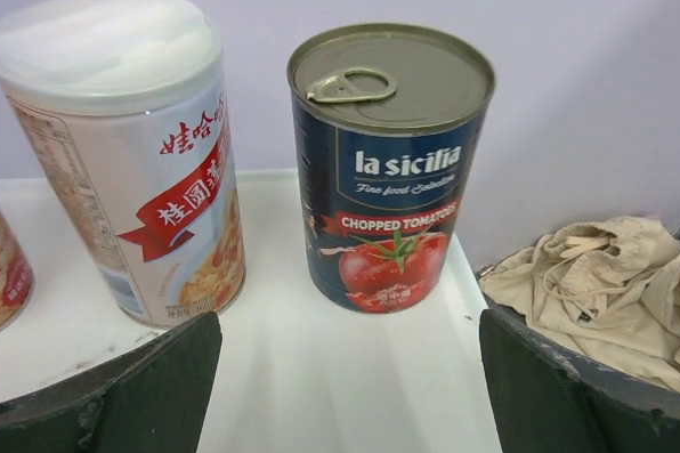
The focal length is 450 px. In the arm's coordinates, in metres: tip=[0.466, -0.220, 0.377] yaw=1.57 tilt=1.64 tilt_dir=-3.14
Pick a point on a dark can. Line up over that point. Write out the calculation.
Dark can: at (391, 97)
Where the gripper would land: (334, 399)
Error right in the image ≈ 0.010 m
Error up in the image ≈ 0.058 m
Image right, in the arm's axes = (cos(yaw), sin(yaw)) = (cos(1.57), sin(1.57)) = (0.001, 1.000)
Image up, in the arm's axes = (-sin(yaw), cos(yaw)) = (-1.000, 0.001)
Move = error right * image right + error up * image up = 0.010 * (0.001, 1.000) + 0.058 * (-1.000, 0.001) = (-0.058, 0.010) m
New position = tip + move = (0.466, -0.220) + (-0.058, 0.010) = (0.408, -0.210) m
Distance to move = sqrt((-0.058)^2 + 0.010^2) = 0.059 m
Lined up before the move (within 0.02 m)? 0.059 >= 0.02, so no
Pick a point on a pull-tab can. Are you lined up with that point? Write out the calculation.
Pull-tab can: at (7, 269)
Where the gripper would land: (334, 399)
Error right in the image ≈ -0.143 m
Error up in the image ≈ 0.039 m
Image right, in the arm's axes = (cos(yaw), sin(yaw)) = (cos(1.57), sin(1.57)) = (0.001, 1.000)
Image up, in the arm's axes = (-sin(yaw), cos(yaw)) = (-1.000, 0.001)
Move = error right * image right + error up * image up = -0.143 * (0.001, 1.000) + 0.039 * (-1.000, 0.001) = (-0.039, -0.143) m
New position = tip + move = (0.466, -0.220) + (-0.039, -0.143) = (0.427, -0.363) m
Distance to move = sqrt((-0.039)^2 + (-0.143)^2) = 0.148 m
Lined up (within 0.02 m)? 0.148 >= 0.02, so no
